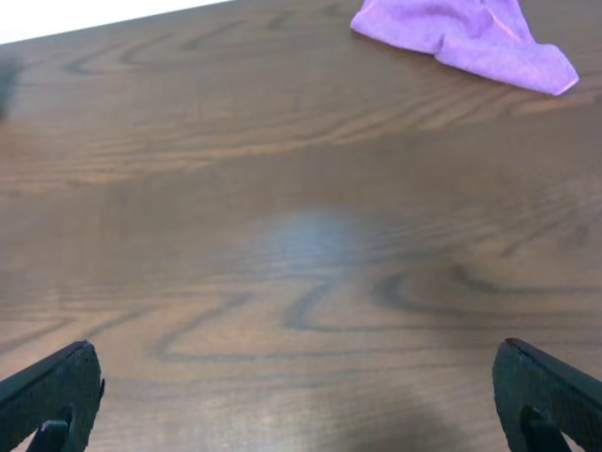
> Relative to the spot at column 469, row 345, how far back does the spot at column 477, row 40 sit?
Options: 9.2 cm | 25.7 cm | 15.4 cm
15.4 cm
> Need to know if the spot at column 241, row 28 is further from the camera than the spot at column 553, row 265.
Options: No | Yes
Yes
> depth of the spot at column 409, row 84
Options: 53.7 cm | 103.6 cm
53.7 cm
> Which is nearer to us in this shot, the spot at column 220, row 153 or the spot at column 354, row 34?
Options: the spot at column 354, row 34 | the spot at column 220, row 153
the spot at column 220, row 153
